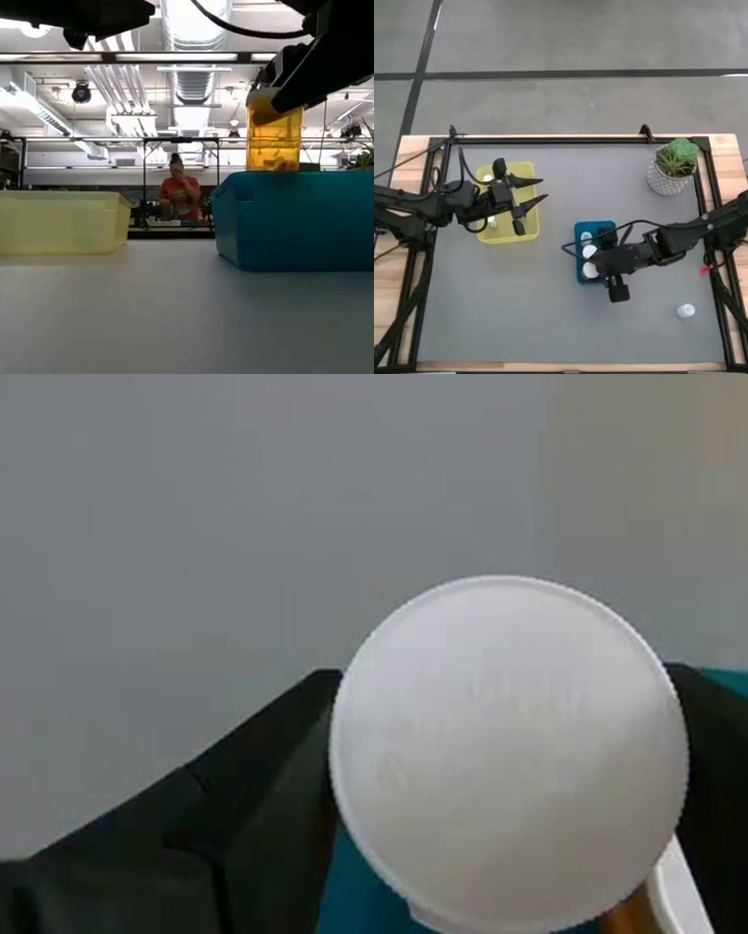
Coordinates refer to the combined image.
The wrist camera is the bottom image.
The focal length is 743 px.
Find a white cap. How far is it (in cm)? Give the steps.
Location: (510, 753)
Edge pixels: (426, 592), (590, 919)
Apparent span = √((590 − 426)² + (919 − 592)²) = 366 px
Physical span ≈ 4.5 cm
Distance = focal length × physical span ÷ apparent span = 743 × 4.5 ÷ 366 = 9.1 cm
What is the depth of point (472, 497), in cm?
25.5
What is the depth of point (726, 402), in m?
0.283
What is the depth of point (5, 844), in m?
0.196
